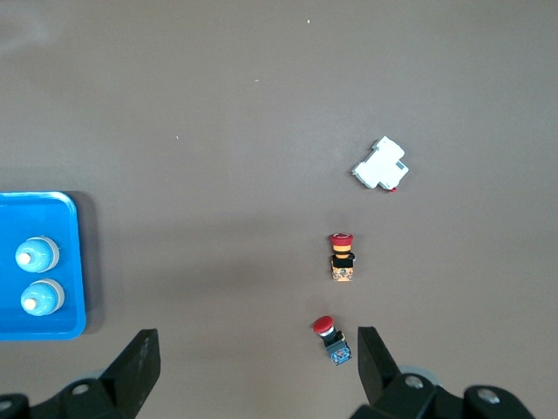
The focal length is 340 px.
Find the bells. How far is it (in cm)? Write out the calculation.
Pixel: (37, 253)
Opposite edges: (37, 237), (37, 272)
Apparent size = 272 − 237 = 35 px
Real size ≈ 6.1 cm
Depth = focal length × real size ÷ apparent size = 340 × 6.1 ÷ 35 = 59.3 cm
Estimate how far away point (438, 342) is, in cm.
60.4
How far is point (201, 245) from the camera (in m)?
0.601
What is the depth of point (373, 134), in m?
0.571
